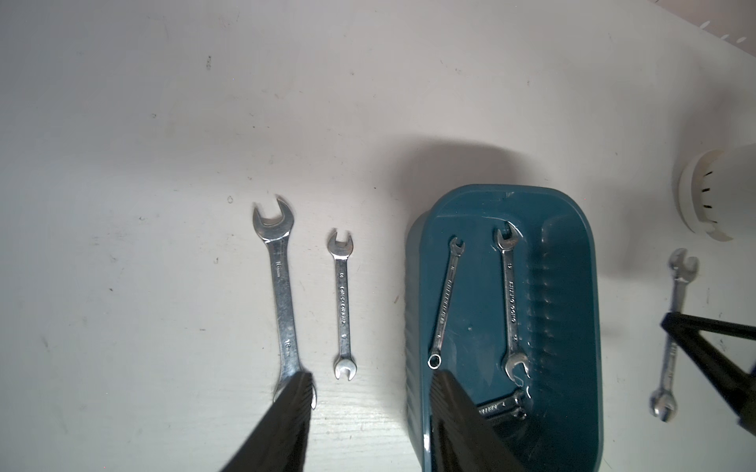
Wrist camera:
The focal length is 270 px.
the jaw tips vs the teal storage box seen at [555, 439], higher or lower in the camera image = higher
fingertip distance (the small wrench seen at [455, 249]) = 193mm
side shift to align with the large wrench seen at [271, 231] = left 88mm
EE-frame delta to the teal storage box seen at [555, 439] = right 173mm, down 193mm, forward 79mm
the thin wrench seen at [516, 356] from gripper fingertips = 244mm
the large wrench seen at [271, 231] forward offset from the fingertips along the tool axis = 140mm
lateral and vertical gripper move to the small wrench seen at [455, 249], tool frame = right 81mm, down 48mm
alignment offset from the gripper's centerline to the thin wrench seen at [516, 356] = right 147mm, down 146mm
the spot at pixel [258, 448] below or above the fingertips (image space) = below
